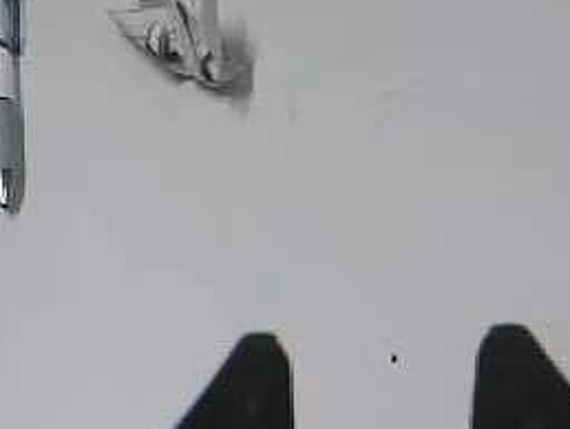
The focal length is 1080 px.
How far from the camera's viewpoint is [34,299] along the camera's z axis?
404 mm

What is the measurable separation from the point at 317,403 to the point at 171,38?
0.593ft

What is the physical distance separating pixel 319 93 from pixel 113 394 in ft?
0.486

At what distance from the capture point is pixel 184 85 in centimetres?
45.8

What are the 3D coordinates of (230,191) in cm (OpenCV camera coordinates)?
(-2.1, -0.9, 42.0)

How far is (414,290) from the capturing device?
0.383 metres

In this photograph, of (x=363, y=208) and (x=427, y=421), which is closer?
(x=427, y=421)

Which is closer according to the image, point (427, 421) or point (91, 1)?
point (427, 421)

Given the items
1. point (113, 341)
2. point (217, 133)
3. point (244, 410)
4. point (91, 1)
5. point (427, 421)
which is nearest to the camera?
point (244, 410)

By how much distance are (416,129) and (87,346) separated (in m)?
0.149

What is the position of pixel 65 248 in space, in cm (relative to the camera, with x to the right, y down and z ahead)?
(-8.1, 1.3, 41.5)

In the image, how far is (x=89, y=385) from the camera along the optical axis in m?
0.379

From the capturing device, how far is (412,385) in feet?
1.186

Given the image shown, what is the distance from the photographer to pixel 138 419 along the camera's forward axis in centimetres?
36.9

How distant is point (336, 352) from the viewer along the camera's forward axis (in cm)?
37.3

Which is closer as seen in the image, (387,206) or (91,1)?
(387,206)

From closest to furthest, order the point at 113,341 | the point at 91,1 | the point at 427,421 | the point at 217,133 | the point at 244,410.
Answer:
the point at 244,410, the point at 427,421, the point at 113,341, the point at 217,133, the point at 91,1

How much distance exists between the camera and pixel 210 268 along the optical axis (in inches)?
15.78

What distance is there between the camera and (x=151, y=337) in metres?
0.387

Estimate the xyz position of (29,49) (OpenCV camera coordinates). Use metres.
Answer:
(-0.109, -0.071, 0.482)

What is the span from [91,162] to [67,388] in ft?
0.324

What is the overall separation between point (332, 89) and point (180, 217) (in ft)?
0.276
